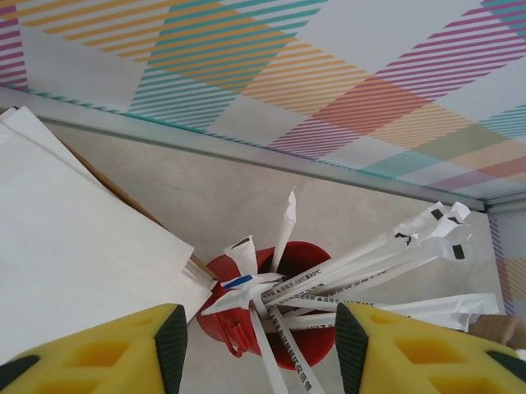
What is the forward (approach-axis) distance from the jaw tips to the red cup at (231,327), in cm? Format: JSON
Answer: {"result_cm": 10.8}
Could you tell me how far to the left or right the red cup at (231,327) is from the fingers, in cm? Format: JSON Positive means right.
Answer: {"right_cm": -2.1}
